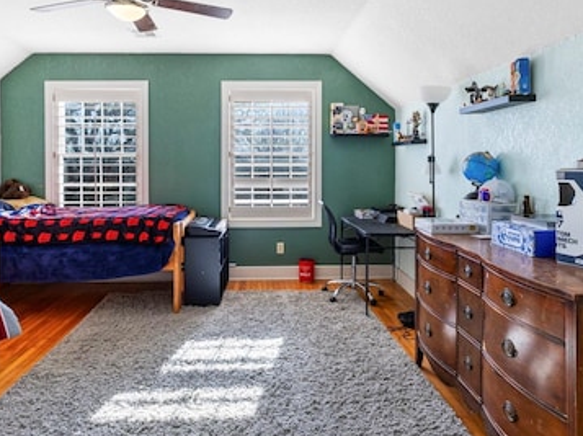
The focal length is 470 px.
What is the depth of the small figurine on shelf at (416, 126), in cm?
436.5
